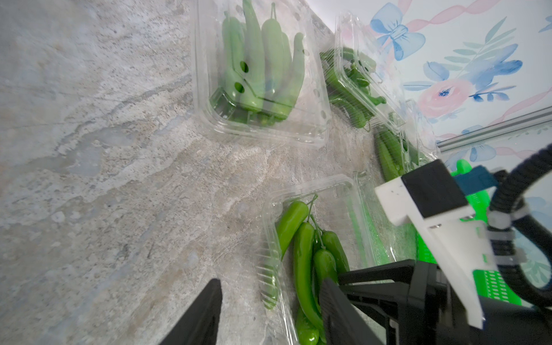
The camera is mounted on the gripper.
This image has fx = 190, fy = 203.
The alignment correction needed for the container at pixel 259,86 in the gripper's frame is 11 millimetres left and 76 millimetres up.
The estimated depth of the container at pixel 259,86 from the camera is 185 millimetres.
